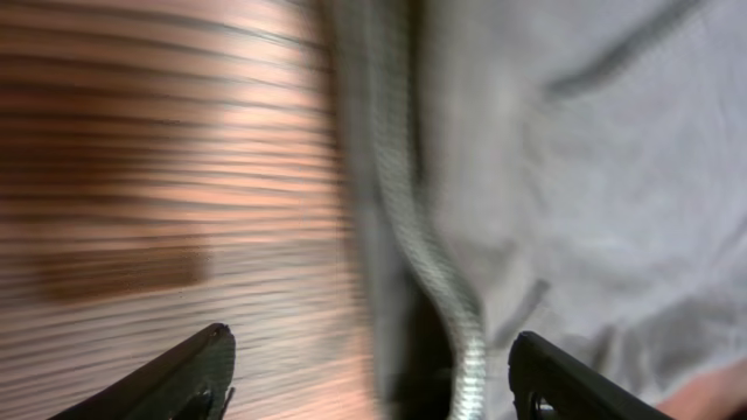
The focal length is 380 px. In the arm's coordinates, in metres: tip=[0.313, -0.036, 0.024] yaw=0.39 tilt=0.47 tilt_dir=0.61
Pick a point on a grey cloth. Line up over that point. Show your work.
Grey cloth: at (587, 191)
Where the gripper would land: (322, 276)
Gap right in the image ≈ 0.130 m
Gap up in the image ≈ 0.013 m
Image right, in the arm's axes = (cos(yaw), sin(yaw)) = (cos(0.39), sin(0.39)) = (0.925, 0.380)
Image up, in the arm's axes = (-sin(yaw), cos(yaw)) = (-0.380, 0.925)
Move = gap right × image right + gap up × image up = 0.130 × (0.925, 0.380) + 0.013 × (-0.380, 0.925) = (0.115, 0.061) m
Goal = tip + move = (0.313, -0.036) + (0.115, 0.061) = (0.428, 0.025) m
Distance to move = √(0.115² + 0.061²) = 0.130 m
Lined up before moving (within 0.02 m)? 0.130 ≥ 0.02, so no
